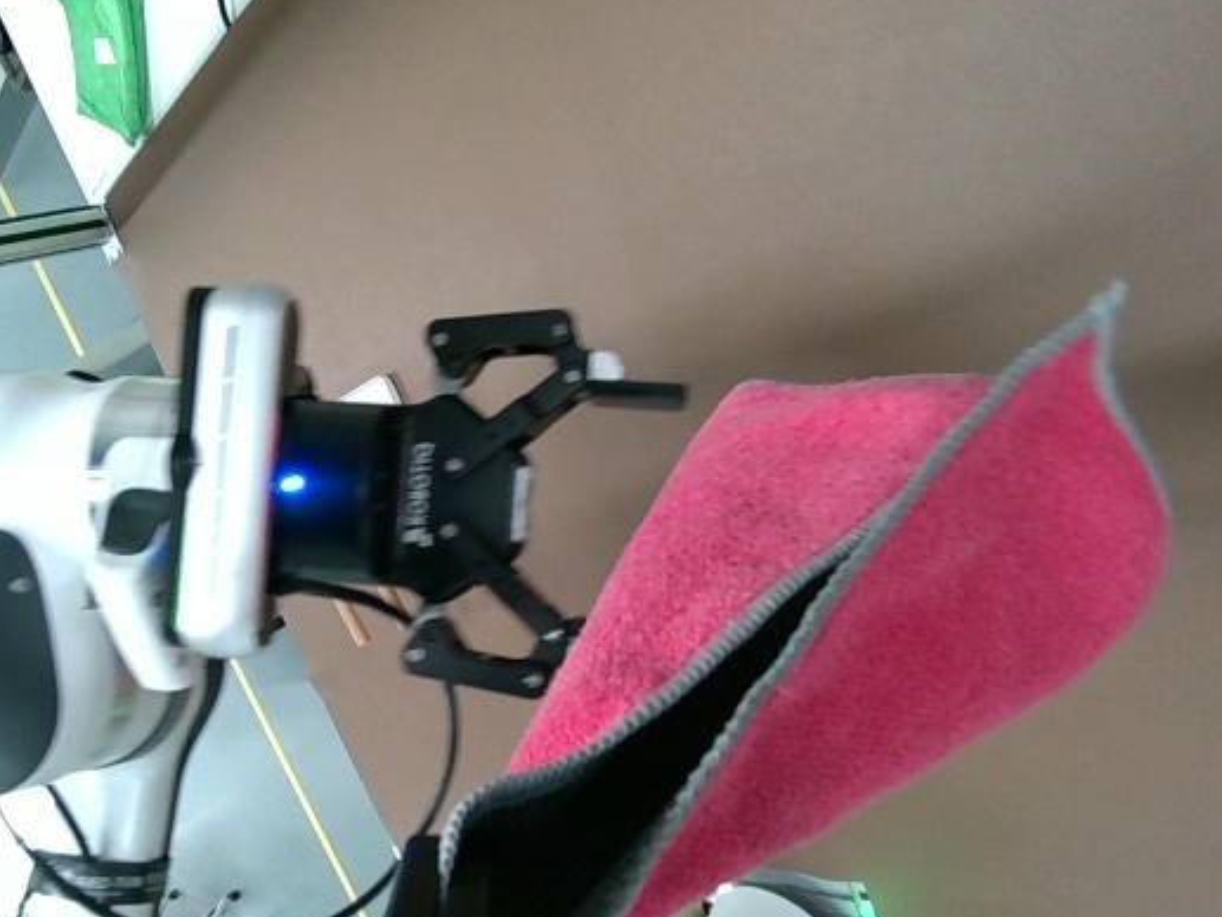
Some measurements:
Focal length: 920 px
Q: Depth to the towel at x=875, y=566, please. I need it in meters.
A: About 0.184 meters
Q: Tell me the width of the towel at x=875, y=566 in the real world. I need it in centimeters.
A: About 9.2 centimeters
